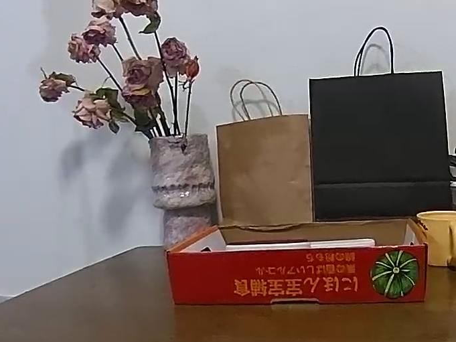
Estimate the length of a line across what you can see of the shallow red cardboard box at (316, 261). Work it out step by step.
Actual span ≈ 32.0 cm
Edge pixels: (167, 263), (426, 260)
Span in the image = sqrt((426 - 167)^2 + (263 - 260)^2) = 259 px
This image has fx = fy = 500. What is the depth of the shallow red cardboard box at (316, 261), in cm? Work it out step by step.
Distance from the camera = focal length * actual span / span in the image = 500 * 32.0 / 259 = 61.8 cm
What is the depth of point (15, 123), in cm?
123.0
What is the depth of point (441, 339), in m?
0.456
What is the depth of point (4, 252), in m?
1.322
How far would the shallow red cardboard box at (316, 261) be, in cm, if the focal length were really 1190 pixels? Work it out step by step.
Distance from the camera = focal length * actual span / span in the image = 1190 * 32.0 / 259 = 147.0 cm
